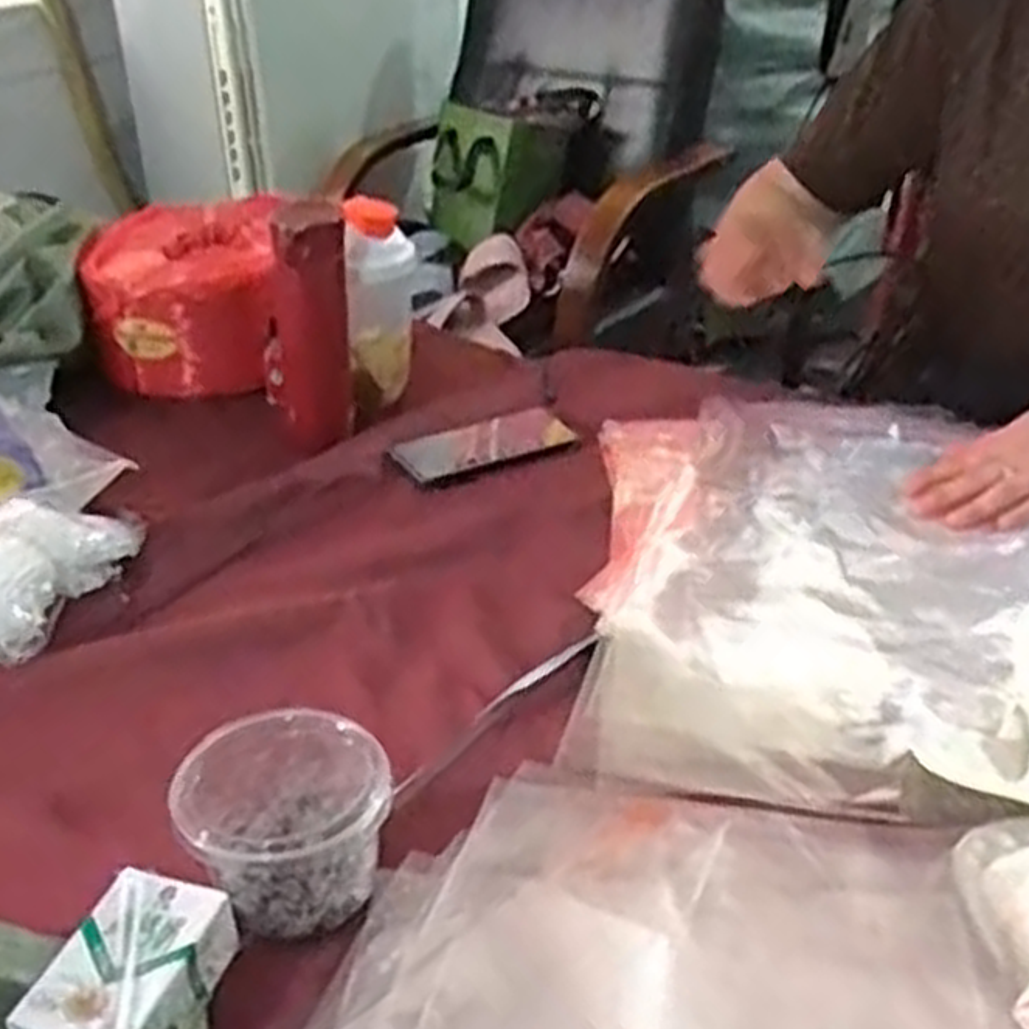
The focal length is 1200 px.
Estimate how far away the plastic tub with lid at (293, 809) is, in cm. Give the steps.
Edge pixels: (280, 709), (280, 939)
Physical size parallel to the image plane ≈ 12.7 cm
Apparent size = 939 − 709 = 230 px
Distance = focal length × physical size ÷ apparent size = 1200 × 12.7 ÷ 230 = 66.3 cm
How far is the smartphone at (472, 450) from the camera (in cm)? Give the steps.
Edge pixels: (400, 468), (564, 422)
Physical size parallel to the image plane ≈ 14.8 cm
Apparent size = √((564 − 400)² + (468 − 422)²) = 170 px
Distance = focal length × physical size ÷ apparent size = 1200 × 14.8 ÷ 170 = 104.5 cm
